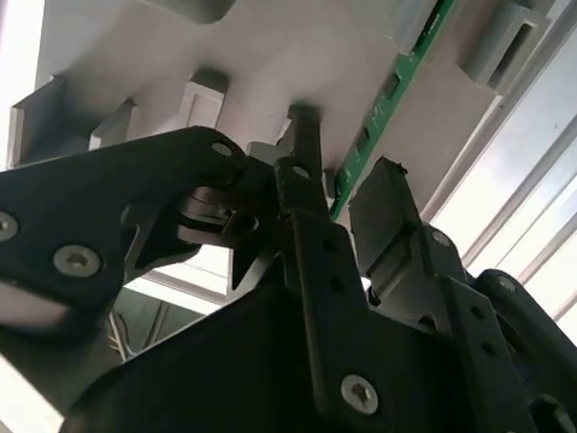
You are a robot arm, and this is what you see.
**How far away does the spot at (93, 62) sit from the point where this was shot? Tell me briefly.**
About 0.221 m from the camera.

**Depth to the spot at (527, 44), please. Tell me briefly.**
Somewhere near 0.185 m.

**What depth would a depth sensor at the camera report for the spot at (239, 376)? Tell me briefly.**
I'd say 0.070 m.

**which is deeper the spot at (129, 21) or the spot at (445, 197)
Tell me briefly.**
It would be the spot at (445, 197).

**What's the depth of the spot at (305, 134) in this frame? Tell me briefly.**
Maybe 0.141 m.

**Camera distance of the spot at (453, 29)? Tell me briefly.**
It's about 0.203 m away.

**If I drew a straight line from the spot at (527, 44) to the spot at (93, 62), how long would it be? Tell me briefly.**
That's roughly 0.191 m.

